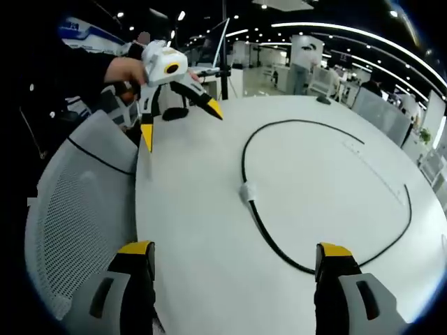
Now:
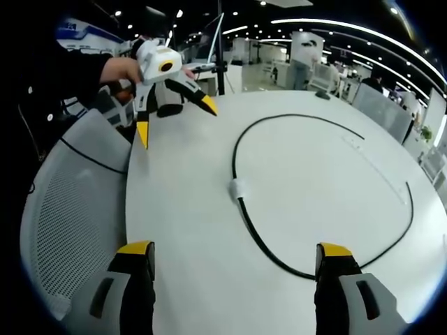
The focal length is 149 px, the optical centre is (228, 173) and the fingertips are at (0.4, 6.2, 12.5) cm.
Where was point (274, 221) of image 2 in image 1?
[283, 223]
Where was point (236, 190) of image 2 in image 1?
[247, 193]
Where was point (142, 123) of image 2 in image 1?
[146, 126]
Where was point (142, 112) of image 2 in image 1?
[147, 115]
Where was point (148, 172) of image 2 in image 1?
[151, 175]
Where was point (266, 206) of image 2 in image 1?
[276, 209]
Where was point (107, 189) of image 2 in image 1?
[116, 190]
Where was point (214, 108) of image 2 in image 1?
[220, 112]
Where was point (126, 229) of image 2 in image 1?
[137, 231]
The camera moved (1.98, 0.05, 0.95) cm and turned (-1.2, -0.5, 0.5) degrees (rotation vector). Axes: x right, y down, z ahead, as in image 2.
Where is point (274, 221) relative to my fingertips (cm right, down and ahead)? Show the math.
In image 1: (283, 223)
Lens distortion: too large to triangulate
Depth by eye ~ 19.9 cm
Right of the camera ~ 6.5 cm
Down from the camera ~ 7.0 cm
From the fingertips = (right, down, depth) - fingertips = (6.5, 7.0, 19.9) - (0.4, 6.2, 12.5) = (6.1, 0.8, 7.4) cm
Between the fingers? no
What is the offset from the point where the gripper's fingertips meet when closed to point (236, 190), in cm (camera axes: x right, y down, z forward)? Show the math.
In image 1: (247, 193)
Lens distortion: small
Without the rotation = (247, 193) rotated by (1.2, 0.5, -0.5) degrees = (248, 190)
Parallax in x = 248 - 236 = 12 px
Pixels from centre = 248 - 228 = 20 px
Depth = (focal length * move right - pixels from centre * move ahead) / parallax = (149 * 1.98 - 20 * 0.95) / 12 = (295.02 - 19) / 12 = 276.02 / 12 = 23.0 cm
Right of the camera = (x - centre x) * depth / focal length = (236 - 228) * 23.0 / 149 = 1.2 cm
Down from the camera = (y - centre y) * depth / focal length = (190 - 173) * 23.0 / 149 = 2.6 cm
From the fingertips = (right, down, depth) - fingertips = (1.2, 2.6, 23.0) - (0.4, 6.2, 12.5) = (0.8, -3.6, 10.5) cm
Between the fingers? no
